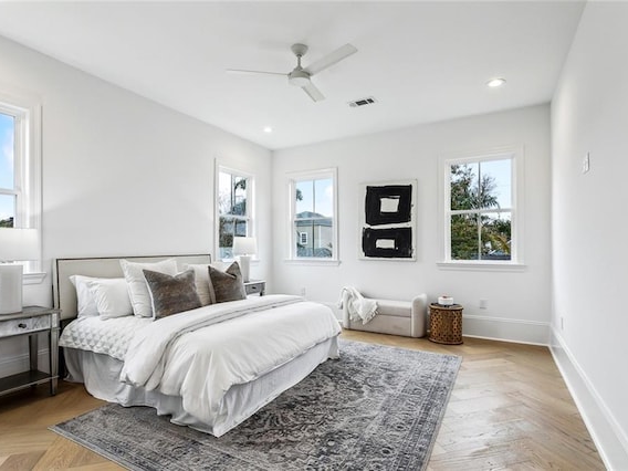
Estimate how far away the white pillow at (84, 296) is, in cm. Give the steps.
Endpoints: (81, 275), (86, 316)
True span ≈ 36.7 cm
Span in pixels = √((86 − 81)² + (316 − 275)²) = 41 px
Focal length ≈ 370 px
Depth = focal length × true span ÷ span in pixels = 370 × 36.7 ÷ 41 = 331.2 cm
